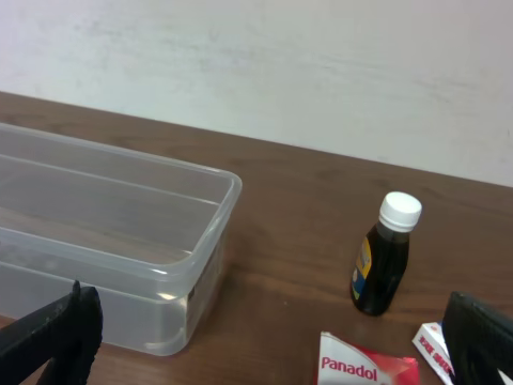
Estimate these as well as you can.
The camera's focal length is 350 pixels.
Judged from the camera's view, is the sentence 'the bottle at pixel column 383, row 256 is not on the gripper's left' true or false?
true

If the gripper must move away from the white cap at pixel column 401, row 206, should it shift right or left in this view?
left

